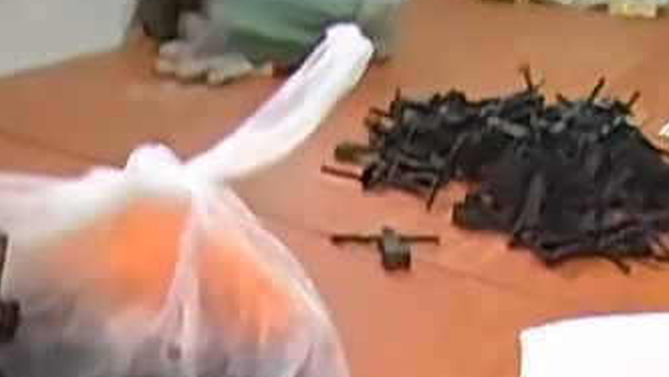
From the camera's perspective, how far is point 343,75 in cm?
67.3

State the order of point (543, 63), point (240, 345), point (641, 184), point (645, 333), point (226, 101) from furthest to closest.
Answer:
point (543, 63) > point (226, 101) > point (641, 184) > point (240, 345) > point (645, 333)

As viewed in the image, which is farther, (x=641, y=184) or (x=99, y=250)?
(x=641, y=184)

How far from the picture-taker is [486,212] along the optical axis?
0.924 m

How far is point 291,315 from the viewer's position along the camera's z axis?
609mm

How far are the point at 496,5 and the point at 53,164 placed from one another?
42.08 inches

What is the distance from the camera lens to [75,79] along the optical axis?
1.235m

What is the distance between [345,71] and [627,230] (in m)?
0.334

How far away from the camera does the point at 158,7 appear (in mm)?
1375

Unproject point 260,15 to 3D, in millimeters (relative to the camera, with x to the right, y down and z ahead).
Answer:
(-86, -202, 1342)

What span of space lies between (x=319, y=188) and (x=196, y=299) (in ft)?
1.230

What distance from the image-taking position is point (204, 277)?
0.617 m

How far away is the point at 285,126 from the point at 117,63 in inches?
25.03

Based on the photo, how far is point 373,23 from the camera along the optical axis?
1406mm

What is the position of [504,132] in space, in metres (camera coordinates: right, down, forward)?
(0.146, -0.048, 0.982)

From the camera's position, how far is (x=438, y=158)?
1.025 meters

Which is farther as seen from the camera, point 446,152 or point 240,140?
point 446,152

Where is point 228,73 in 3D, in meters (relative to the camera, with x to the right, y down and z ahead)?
(-0.120, -0.131, 1.312)

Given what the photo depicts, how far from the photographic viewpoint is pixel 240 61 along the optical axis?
1314 mm

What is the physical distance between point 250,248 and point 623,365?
206mm

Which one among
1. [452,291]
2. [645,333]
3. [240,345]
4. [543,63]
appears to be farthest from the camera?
[543,63]

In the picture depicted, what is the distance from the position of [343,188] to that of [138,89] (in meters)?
0.346

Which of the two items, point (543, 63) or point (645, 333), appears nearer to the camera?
point (645, 333)
